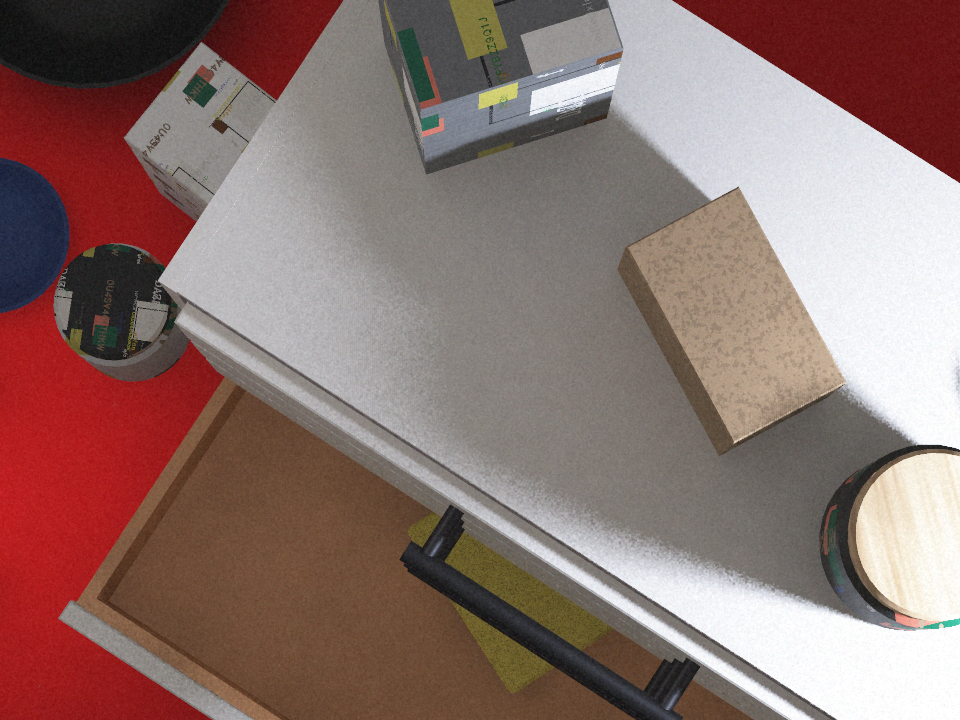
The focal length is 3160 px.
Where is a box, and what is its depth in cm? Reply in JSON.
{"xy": [729, 321], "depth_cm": 139.4}
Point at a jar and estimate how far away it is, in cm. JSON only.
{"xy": [119, 313], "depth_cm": 180.8}
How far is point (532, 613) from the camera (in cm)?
178.5
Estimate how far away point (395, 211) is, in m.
1.481
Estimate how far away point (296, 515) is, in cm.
181.8
